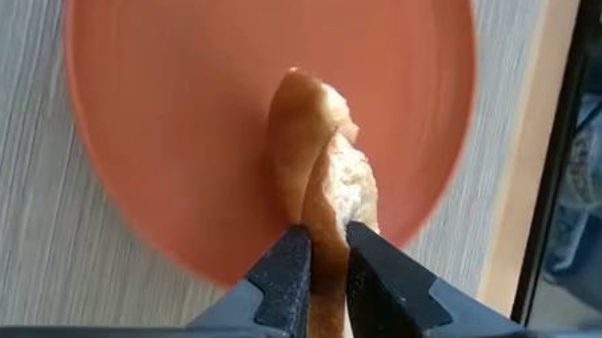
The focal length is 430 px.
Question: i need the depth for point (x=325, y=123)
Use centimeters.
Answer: 11.7 cm.

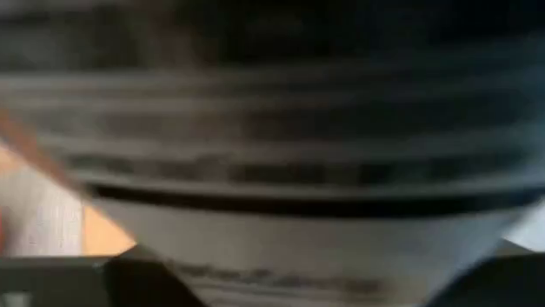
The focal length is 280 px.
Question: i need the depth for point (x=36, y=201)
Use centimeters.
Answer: 37.6 cm.

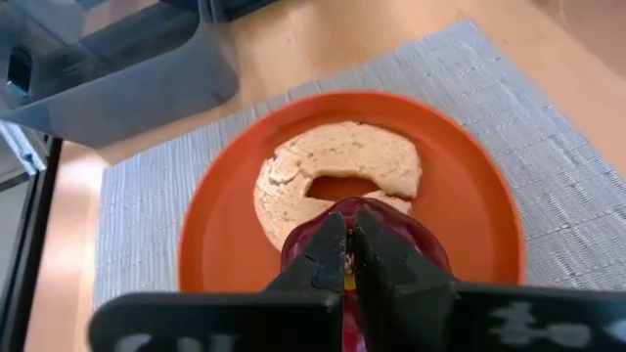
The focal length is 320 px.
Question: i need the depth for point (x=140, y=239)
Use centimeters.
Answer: 25.5 cm.

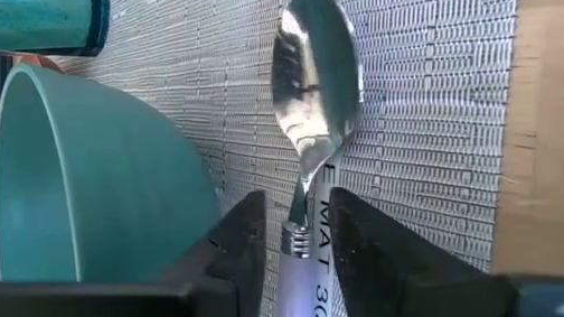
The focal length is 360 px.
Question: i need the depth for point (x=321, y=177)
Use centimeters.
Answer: 13.1 cm.

